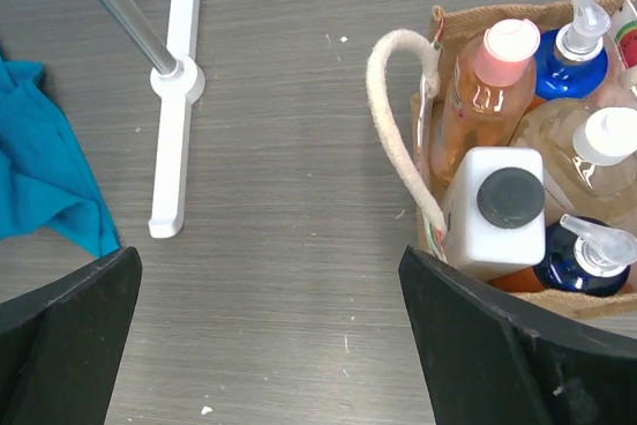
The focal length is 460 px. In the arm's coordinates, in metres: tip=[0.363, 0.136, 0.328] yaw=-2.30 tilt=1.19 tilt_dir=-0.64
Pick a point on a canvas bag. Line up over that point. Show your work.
Canvas bag: pixel (466, 17)
Spot straight below the gripper: (342, 317)
Offset right in the image ≈ 0.112 m
Offset up in the image ≈ 0.199 m
Image right, in the arm's axes = (cos(yaw), sin(yaw)) = (cos(-2.30), sin(-2.30)) = (-0.666, -0.746)
Image up, in the arm's axes = (-sin(yaw), cos(yaw)) = (0.746, -0.666)
Move = offset right × image right + offset up × image up = 0.112 × (-0.666, -0.746) + 0.199 × (0.746, -0.666) = (0.074, -0.216) m
Goal = tip + move = (0.363, 0.136) + (0.074, -0.216) = (0.437, -0.080) m
Distance to move = √(0.074² + (-0.216)²) = 0.228 m
Already lined up (within 0.02 m)? 0.228 ≥ 0.02, so no
